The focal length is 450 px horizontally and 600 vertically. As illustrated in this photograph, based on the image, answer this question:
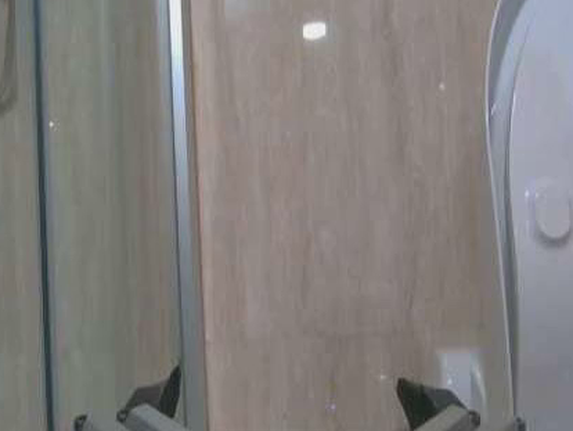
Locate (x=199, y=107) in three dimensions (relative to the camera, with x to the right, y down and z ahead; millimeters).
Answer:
(-163, -149, 841)

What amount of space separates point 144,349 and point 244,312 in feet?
0.575

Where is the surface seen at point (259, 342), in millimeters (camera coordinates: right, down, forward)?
(-48, 168, 775)

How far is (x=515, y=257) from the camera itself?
394mm

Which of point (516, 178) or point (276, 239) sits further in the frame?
point (276, 239)

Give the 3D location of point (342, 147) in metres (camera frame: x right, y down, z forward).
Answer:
(0.096, -0.087, 0.791)

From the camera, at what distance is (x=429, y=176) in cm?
76.6

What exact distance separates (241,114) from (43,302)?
469 mm

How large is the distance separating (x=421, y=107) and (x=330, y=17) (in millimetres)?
203

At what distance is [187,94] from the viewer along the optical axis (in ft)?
2.668

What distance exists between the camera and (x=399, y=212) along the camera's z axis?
76.7cm

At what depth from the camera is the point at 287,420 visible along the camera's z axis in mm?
755

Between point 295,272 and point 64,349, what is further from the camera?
point 295,272

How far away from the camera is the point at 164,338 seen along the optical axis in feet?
2.457

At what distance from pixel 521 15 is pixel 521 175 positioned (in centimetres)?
14.5

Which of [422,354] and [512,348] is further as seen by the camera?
[422,354]

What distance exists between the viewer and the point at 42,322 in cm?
43.2

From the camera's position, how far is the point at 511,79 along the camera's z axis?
459 mm

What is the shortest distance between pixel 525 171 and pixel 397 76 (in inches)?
15.91

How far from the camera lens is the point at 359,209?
77.6 centimetres

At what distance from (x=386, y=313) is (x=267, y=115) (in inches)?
13.18
